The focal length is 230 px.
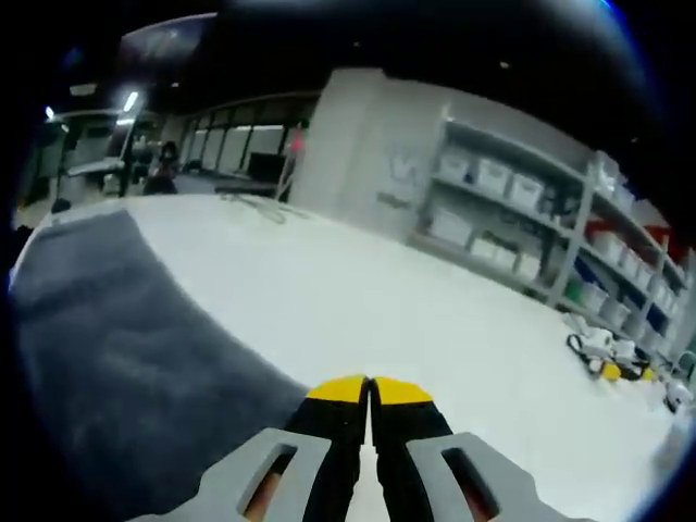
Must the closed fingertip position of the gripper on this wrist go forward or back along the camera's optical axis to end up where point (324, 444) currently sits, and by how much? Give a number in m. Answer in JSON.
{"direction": "back", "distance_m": 0.076}

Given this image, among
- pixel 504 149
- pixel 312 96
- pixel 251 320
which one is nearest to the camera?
pixel 251 320

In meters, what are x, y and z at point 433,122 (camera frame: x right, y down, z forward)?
(0.814, -1.707, 2.161)

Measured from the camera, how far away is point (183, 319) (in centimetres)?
17.0

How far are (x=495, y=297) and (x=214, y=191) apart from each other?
2447mm

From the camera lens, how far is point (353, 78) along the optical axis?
7.056ft

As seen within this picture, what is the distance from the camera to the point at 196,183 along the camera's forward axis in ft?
6.278

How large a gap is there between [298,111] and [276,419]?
4200 millimetres

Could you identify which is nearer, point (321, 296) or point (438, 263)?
point (321, 296)

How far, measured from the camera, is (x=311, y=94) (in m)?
2.776

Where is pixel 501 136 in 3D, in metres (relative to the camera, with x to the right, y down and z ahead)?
(1.182, -1.141, 1.446)

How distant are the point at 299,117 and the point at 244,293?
395.3 centimetres

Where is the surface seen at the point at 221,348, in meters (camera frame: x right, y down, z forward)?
(-0.121, 0.066, 0.163)

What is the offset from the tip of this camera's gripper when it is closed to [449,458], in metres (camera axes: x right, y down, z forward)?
(0.015, 0.000, -0.080)

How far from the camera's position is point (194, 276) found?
9.70 inches

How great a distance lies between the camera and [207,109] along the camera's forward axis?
348.4 cm

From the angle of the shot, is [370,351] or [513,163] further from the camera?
[513,163]

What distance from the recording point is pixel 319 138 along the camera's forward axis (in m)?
2.468

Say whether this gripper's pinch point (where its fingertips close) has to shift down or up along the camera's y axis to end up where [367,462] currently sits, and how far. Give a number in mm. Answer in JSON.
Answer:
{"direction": "down", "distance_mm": 69}

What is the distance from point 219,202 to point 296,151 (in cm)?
216.8

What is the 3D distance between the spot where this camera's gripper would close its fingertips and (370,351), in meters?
0.109

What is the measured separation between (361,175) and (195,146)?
447.6cm

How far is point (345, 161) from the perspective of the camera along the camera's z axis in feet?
7.994

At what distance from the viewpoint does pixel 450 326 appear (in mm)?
341

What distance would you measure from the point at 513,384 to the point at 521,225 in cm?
247.0

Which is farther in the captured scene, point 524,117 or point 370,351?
point 524,117

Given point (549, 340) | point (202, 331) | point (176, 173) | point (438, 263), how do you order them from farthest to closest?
point (176, 173)
point (438, 263)
point (549, 340)
point (202, 331)
